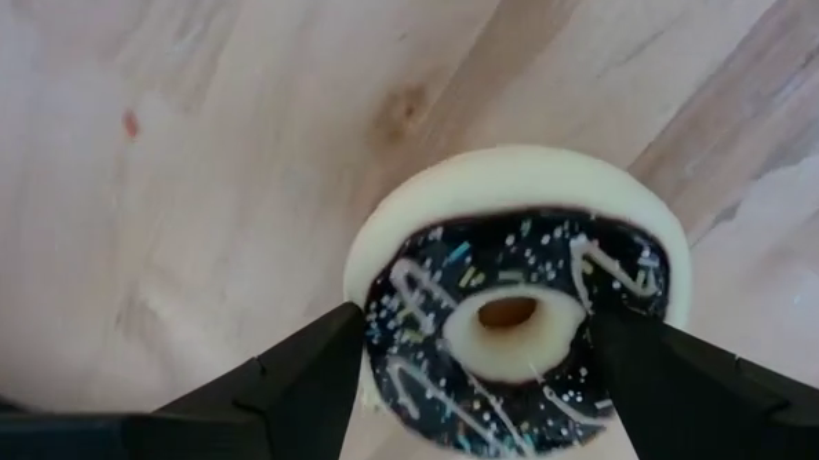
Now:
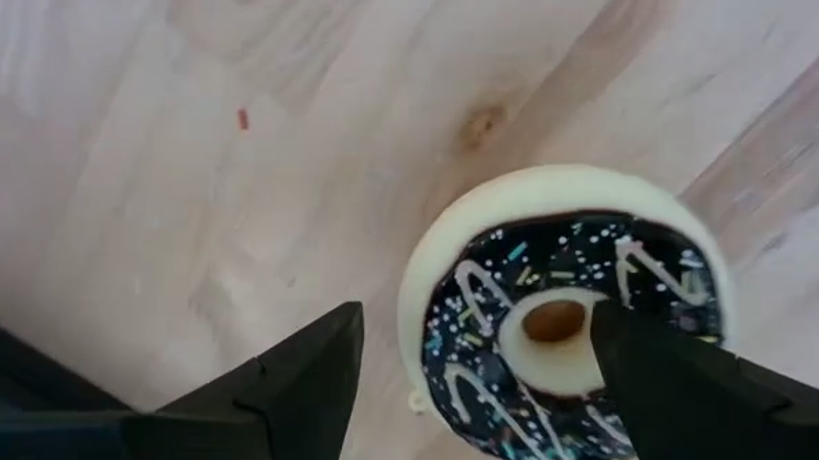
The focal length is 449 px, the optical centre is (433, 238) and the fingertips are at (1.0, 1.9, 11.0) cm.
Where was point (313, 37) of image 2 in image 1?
[194, 21]
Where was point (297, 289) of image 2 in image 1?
[230, 302]
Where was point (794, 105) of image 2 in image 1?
[744, 62]
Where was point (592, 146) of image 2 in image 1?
[528, 123]
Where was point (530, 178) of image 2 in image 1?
[471, 170]
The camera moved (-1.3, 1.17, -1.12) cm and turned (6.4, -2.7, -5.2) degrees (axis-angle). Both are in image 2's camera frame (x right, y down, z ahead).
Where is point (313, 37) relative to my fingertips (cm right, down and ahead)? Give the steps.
Same point in image 1: (194, 21)
Lens distortion: small
With the camera's turn undone = (194, 21) rotated by (-6.4, 2.7, 5.2) degrees = (248, 66)
Parallax in x = 248 − 313 = -65 px
Pixels from centre = 248 − 433 = -185 px
Depth = (focal length × move right − pixels from centre × move ahead) / parallax = (449 × (-1.3) − (-185) × (-1.12)) / (-65) = (-583.7 − 207.2) / (-65) = -790.9 / (-65) = 12.2 cm
Right of the camera = (x − centre x) × depth / focal length = (313 − 433) × 12.2 / 449 = -3.3 cm
Down from the camera = (y − centre y) × depth / focal length = (37 − 238) × 12.2 / 449 = -5.5 cm
Offset = (right, down, depth) − fingertips = (-3.3, -5.5, 12.2) − (1.0, 1.9, 11.0) = (-4.3, -7.4, 1.2) cm
If I closed now, would that point be between the fingertips? no
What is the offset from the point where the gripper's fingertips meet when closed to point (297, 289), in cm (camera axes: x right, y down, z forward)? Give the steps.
Same point in image 1: (230, 302)
Lens distortion: small
With the camera's turn undone = (230, 302) rotated by (-6.4, 2.7, 5.2) degrees = (244, 334)
Parallax in x = 244 − 297 = -53 px
Pixels from centre = 244 − 433 = -189 px
Depth = (focal length × move right − pixels from centre × move ahead) / parallax = (449 × (-1.3) − (-189) × (-1.12)) / (-53) = (-583.7 − 211.68) / (-53) = -795.38 / (-53) = 15.0 cm
Right of the camera = (x − centre x) × depth / focal length = (297 − 433) × 15.0 / 449 = -4.5 cm
Down from the camera = (y − centre y) × depth / focal length = (289 − 238) × 15.0 / 449 = 1.7 cm
Offset = (right, down, depth) − fingertips = (-4.5, 1.7, 15.0) − (1.0, 1.9, 11.0) = (-5.5, -0.2, 4.0) cm
If I closed now, would that point be between the fingertips? no
